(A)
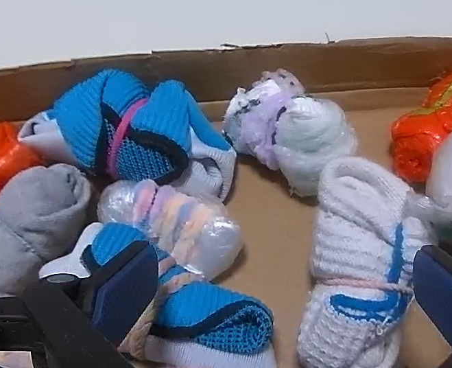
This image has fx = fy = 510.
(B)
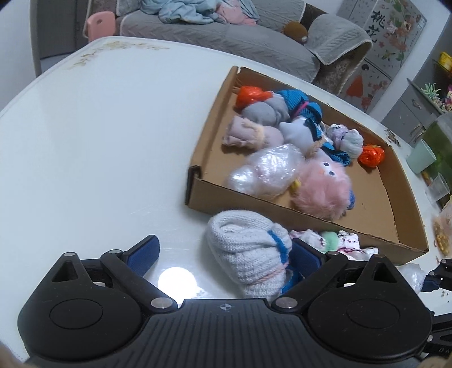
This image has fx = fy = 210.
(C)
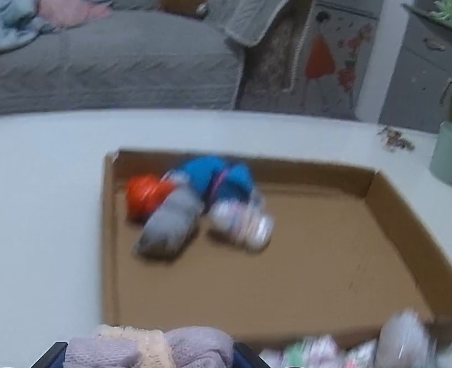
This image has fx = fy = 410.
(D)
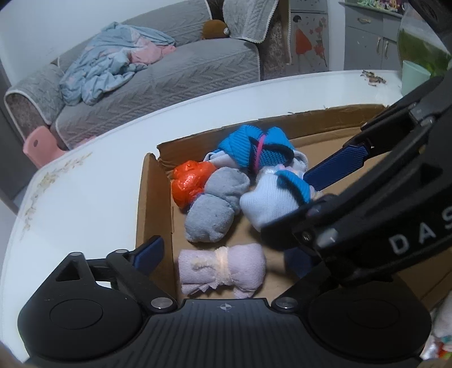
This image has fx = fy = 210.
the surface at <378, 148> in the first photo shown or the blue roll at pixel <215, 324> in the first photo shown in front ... The blue roll at pixel <215, 324> in the first photo shown
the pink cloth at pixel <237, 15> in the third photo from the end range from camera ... 0.989 m
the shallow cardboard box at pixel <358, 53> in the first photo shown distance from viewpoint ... 0.250 m
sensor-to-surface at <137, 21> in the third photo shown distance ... 1.405 m
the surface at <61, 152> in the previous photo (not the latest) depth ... 0.491 m
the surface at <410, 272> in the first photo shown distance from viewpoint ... 0.182 m
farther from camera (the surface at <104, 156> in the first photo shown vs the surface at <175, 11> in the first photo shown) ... The surface at <175, 11> in the first photo shown
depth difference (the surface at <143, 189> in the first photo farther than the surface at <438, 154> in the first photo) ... 0.029 m
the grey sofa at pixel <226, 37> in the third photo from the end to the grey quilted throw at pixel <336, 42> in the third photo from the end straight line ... 0.599 m
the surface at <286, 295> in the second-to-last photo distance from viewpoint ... 0.355 m
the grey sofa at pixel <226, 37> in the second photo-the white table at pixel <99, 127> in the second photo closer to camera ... The white table
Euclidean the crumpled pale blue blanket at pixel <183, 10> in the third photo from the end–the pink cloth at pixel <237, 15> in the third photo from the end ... 0.388 m
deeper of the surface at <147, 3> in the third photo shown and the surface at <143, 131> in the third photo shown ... The surface at <147, 3> in the third photo shown
